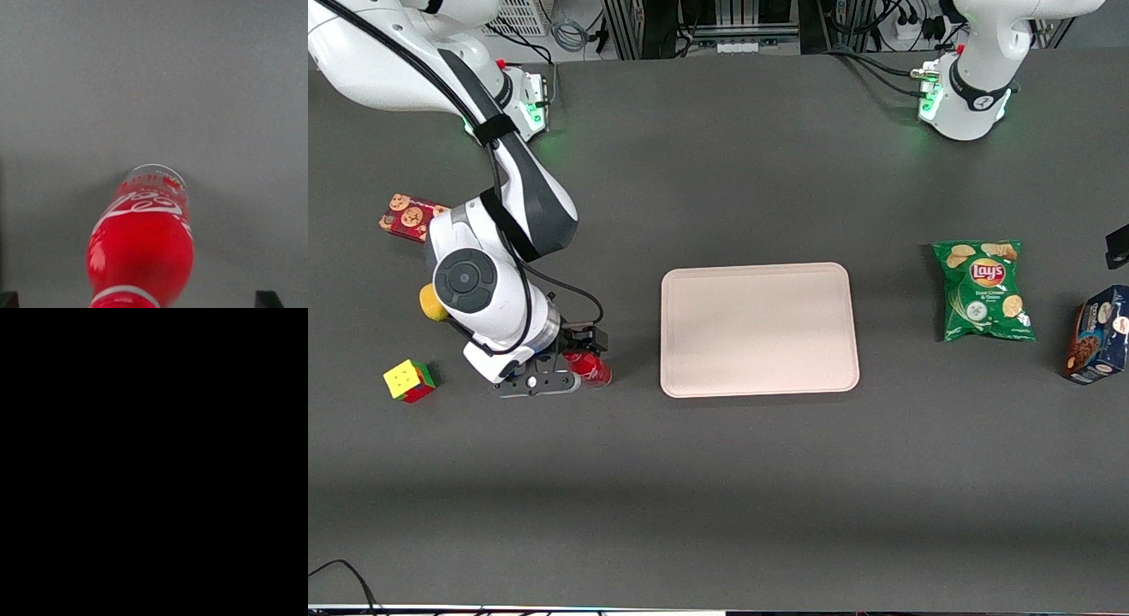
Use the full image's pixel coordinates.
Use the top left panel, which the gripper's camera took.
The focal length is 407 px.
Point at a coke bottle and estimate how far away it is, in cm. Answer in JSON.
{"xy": [132, 294], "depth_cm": 13.6}
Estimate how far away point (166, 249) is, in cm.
17.4
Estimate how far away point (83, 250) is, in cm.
30.5
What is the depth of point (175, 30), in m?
0.28
